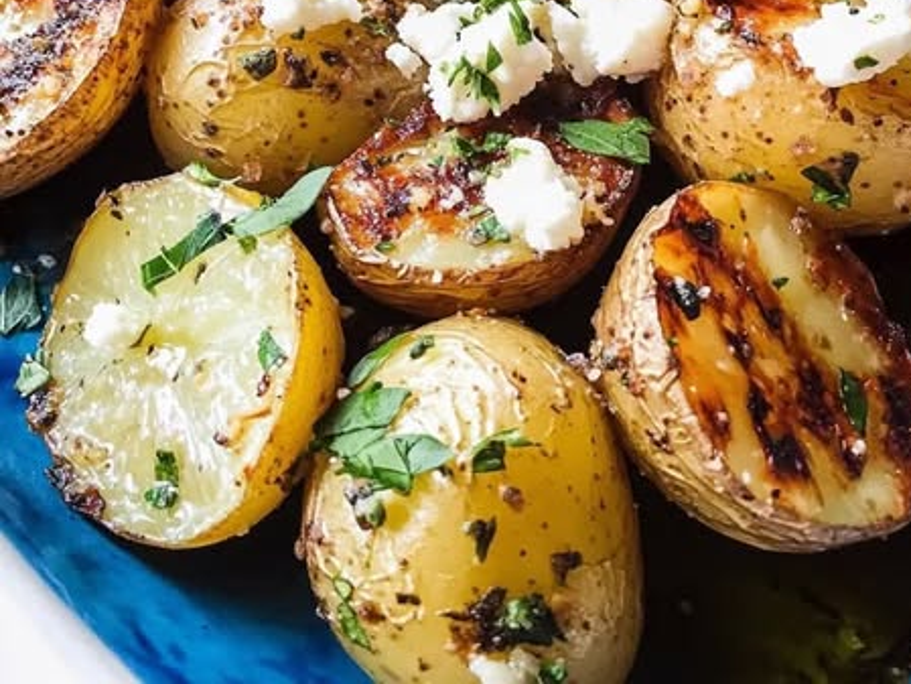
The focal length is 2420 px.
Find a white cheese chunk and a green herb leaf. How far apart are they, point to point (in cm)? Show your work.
White cheese chunk: at (869, 33), depth ≈ 30.9 cm
Green herb leaf: at (609, 139), depth ≈ 32.9 cm
Offset across the image ≈ 3.5 cm
Depth offset = 32.9 - 30.9 = 2.0 cm
Total distance = √(offset across the image² + depth offset²) = √(3.5² + 2.0²) = 4.0 cm
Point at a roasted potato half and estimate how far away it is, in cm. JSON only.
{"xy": [183, 364], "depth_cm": 31.5}
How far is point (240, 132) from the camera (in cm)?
33.5
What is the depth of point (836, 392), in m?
0.310
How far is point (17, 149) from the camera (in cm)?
32.7
